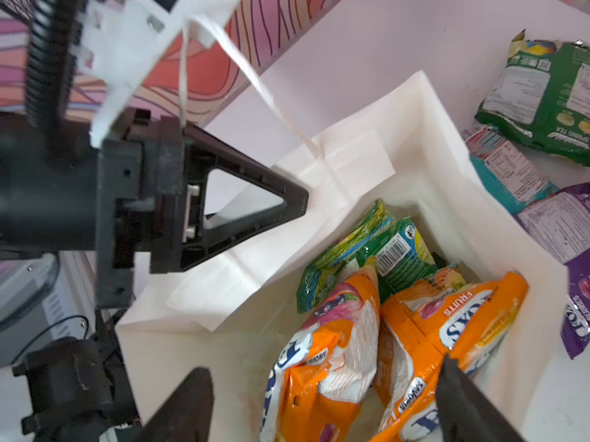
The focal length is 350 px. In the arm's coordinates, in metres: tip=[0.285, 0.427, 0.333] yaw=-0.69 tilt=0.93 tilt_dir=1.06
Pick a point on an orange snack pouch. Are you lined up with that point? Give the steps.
Orange snack pouch: at (323, 372)
Spot straight below the gripper: (375, 375)
Gap right in the picture ~ -0.027 m
Gap up in the picture ~ 0.001 m
Picture right, in the arm's axes = (cos(yaw), sin(yaw)) = (cos(-0.69), sin(-0.69)) = (0.771, -0.637)
Picture up, in the arm's axes = (-sin(yaw), cos(yaw)) = (0.637, 0.771)
Move = gap right * picture right + gap up * picture up = -0.027 * (0.771, -0.637) + 0.001 * (0.637, 0.771) = (-0.020, 0.018) m
Goal = tip + move = (0.285, 0.427) + (-0.020, 0.018) = (0.265, 0.445) m
Distance to move = sqrt((-0.020)**2 + 0.018**2) = 0.027 m
Lined up (within 0.02 m)? 0.027 >= 0.02, so no
